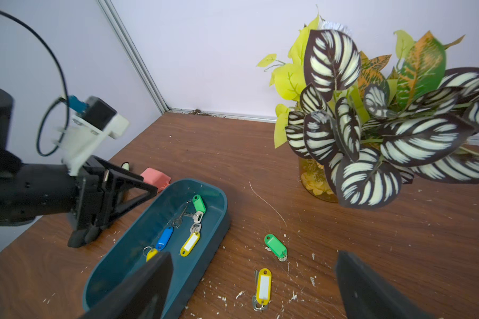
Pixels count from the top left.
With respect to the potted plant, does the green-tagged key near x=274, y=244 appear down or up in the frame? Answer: down
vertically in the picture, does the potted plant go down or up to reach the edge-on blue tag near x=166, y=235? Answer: down
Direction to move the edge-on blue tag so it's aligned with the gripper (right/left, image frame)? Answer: right
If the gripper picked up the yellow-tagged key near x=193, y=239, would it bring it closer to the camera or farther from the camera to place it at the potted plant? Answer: closer
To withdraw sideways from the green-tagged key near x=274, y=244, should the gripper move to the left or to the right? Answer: left
